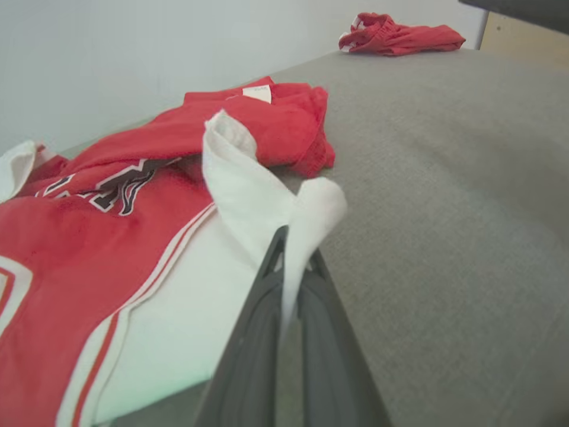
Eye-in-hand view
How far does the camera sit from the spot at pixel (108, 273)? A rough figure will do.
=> 18 centimeters
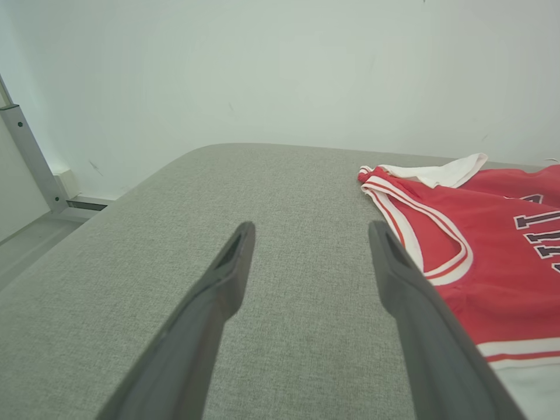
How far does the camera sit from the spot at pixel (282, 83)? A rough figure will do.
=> 64 centimeters
